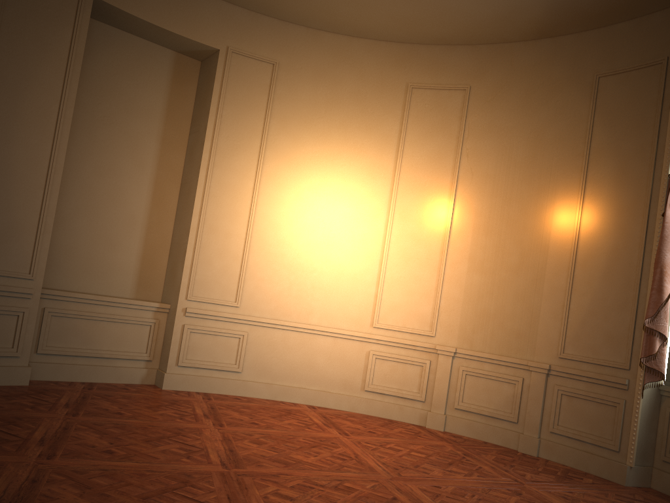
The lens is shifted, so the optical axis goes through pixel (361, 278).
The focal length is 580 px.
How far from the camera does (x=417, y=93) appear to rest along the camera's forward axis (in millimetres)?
6650

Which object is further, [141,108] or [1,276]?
[141,108]

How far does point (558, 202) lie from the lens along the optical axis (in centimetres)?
581

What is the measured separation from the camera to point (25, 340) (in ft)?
17.5

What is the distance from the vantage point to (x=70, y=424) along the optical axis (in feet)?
14.0

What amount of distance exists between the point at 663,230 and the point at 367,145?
10.7 ft

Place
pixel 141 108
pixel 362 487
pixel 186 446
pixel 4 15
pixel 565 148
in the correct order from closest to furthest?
pixel 362 487 < pixel 186 446 < pixel 4 15 < pixel 565 148 < pixel 141 108

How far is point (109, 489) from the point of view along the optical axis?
309 centimetres

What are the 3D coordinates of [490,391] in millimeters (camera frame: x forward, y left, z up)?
(5986, -1327, -1171)

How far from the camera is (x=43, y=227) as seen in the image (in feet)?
17.5

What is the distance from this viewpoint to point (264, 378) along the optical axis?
650 centimetres

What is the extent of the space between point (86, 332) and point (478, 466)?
160 inches

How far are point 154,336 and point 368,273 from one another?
2437mm

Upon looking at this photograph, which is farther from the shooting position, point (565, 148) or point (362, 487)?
point (565, 148)

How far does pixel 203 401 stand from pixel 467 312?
2883 millimetres

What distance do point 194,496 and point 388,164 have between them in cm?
443

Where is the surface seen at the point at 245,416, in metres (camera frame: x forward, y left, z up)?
(5.42, 1.09, -1.29)

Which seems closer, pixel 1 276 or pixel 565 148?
pixel 1 276

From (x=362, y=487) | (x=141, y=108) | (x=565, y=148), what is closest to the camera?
(x=362, y=487)

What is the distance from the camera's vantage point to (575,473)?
5.11m

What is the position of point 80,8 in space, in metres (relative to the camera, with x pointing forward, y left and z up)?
(5.44, 2.64, 2.53)

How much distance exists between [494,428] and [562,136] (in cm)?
304

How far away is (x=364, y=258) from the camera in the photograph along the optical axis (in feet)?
21.6
